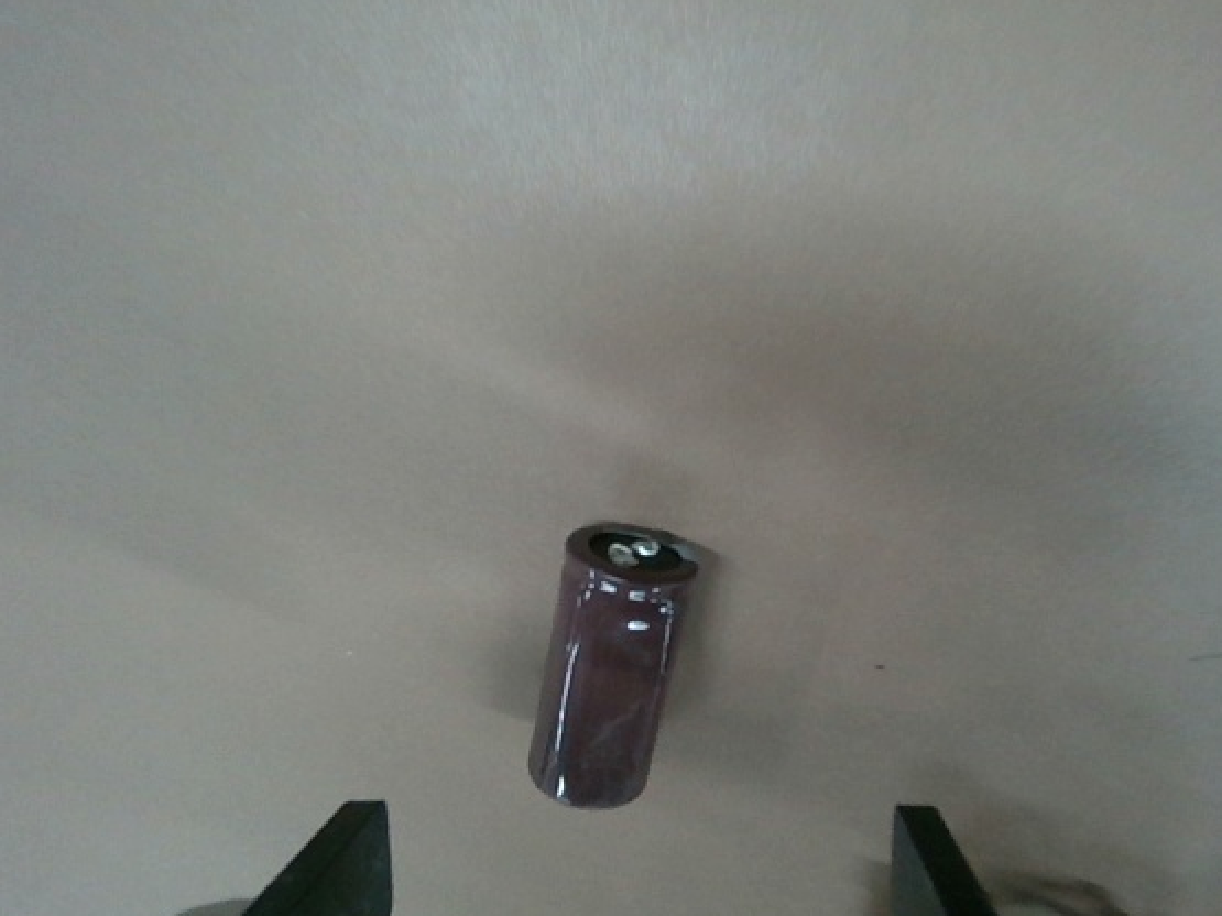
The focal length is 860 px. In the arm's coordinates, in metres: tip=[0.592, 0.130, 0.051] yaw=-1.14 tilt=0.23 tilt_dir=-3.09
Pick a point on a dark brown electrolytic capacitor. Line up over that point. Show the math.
Dark brown electrolytic capacitor: pixel (626, 584)
Where the gripper would land: (673, 700)
Error right in the image ~ -0.006 m
Error up in the image ~ 0.042 m
Image right, in the arm's axes = (cos(yaw), sin(yaw)) = (cos(-1.14), sin(-1.14)) = (0.418, -0.909)
Image up, in the arm's axes = (-sin(yaw), cos(yaw)) = (0.909, 0.418)
Move = error right * image right + error up * image up = -0.006 * (0.418, -0.909) + 0.042 * (0.909, 0.418) = (0.036, 0.023) m
Target = tip + move = (0.592, 0.130) + (0.036, 0.023) = (0.628, 0.153) m
Distance to move = sqrt(0.036**2 + 0.023**2) = 0.043 m
Already lined up (within 0.02 m)? 0.043 >= 0.02, so no
